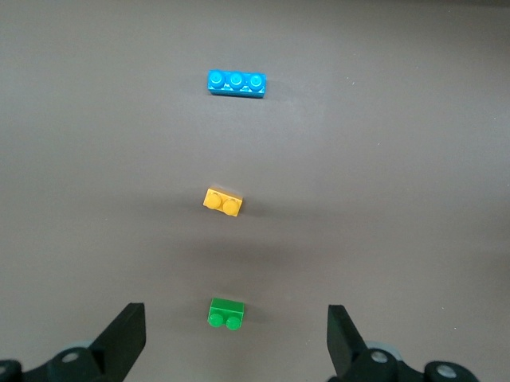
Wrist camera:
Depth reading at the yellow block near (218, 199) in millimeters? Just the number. 528
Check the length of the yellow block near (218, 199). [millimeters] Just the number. 61
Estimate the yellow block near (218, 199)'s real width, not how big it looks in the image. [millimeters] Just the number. 33
